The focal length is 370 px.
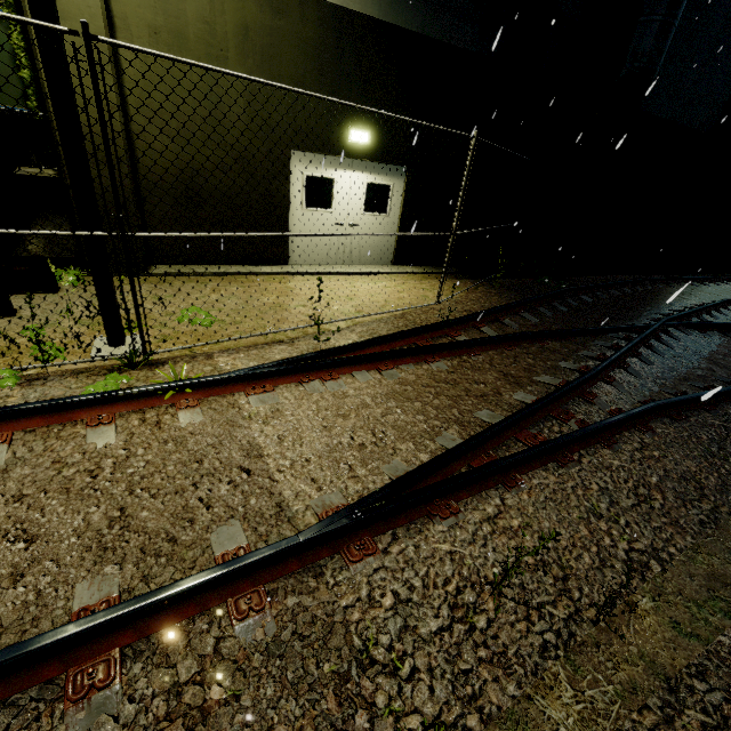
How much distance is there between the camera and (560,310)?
7.92m

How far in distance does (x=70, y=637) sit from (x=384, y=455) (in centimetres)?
229

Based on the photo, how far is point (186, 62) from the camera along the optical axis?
3.48m

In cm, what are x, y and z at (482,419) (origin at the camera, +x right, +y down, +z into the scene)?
(128, 59, 400)

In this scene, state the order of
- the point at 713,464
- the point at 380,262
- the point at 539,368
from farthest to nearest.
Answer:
the point at 380,262
the point at 539,368
the point at 713,464

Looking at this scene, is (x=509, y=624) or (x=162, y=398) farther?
(x=162, y=398)

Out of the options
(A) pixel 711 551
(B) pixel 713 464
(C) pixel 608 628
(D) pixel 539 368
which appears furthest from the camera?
(D) pixel 539 368

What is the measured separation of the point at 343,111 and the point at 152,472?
8200mm

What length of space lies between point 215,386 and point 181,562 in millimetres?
1857

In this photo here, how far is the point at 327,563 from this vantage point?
7.70 ft

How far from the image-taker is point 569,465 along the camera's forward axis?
11.4ft

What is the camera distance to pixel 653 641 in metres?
2.37

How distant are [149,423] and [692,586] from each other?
15.1 ft

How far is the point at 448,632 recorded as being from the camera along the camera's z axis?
2148mm

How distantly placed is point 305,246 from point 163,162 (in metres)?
3.27

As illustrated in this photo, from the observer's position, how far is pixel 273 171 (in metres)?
7.88

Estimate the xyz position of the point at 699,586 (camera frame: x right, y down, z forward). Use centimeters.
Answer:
(252, 166, 275)

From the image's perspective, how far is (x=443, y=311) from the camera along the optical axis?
7.13 meters

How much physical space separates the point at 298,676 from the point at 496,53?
11.9 m

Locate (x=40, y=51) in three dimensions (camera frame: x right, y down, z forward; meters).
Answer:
(-2.87, -2.77, 3.22)

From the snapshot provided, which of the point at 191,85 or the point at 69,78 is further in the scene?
the point at 191,85

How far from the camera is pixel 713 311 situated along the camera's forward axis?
31.6ft

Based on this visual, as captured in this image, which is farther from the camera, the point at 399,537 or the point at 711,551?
the point at 711,551
